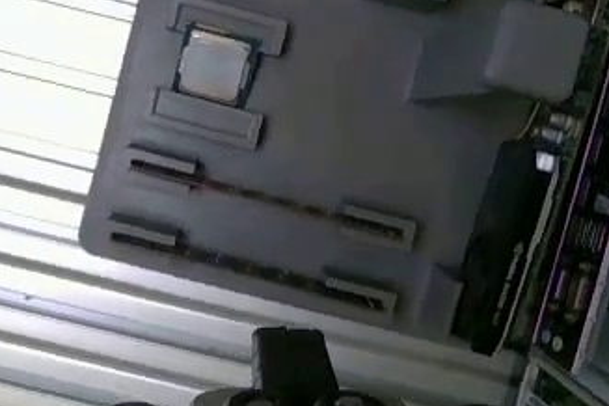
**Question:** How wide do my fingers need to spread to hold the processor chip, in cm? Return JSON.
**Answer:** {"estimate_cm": 4}

